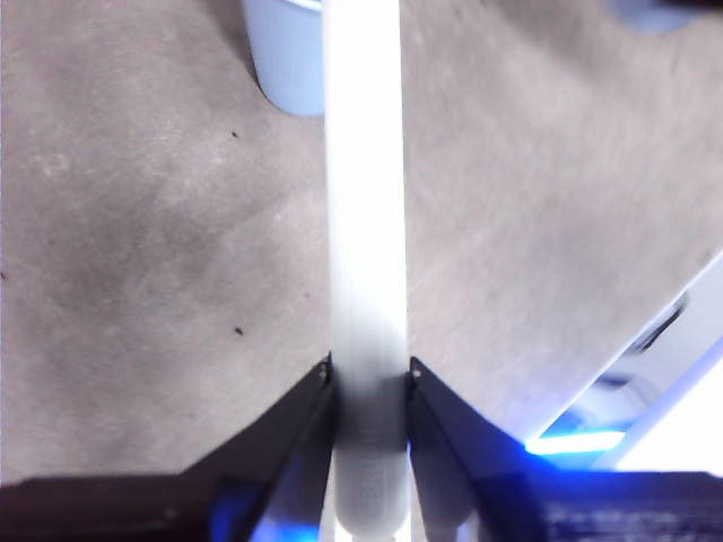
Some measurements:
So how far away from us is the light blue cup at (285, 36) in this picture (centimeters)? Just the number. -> 24.9
